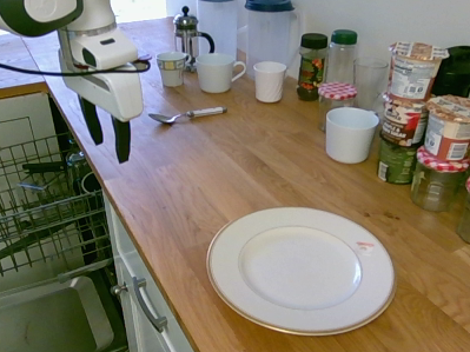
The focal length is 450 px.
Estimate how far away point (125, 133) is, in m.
0.722
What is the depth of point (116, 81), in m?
0.632
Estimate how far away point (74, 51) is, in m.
0.641
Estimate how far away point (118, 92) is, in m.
0.637
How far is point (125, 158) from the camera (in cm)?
75.3
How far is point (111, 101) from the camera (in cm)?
66.6
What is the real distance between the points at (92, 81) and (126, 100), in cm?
8.6
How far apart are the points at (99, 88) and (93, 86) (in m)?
0.019
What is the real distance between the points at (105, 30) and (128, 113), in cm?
12.1
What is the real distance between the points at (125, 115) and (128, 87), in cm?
4.1
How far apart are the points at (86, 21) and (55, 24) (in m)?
0.062
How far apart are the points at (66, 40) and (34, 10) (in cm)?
9.4
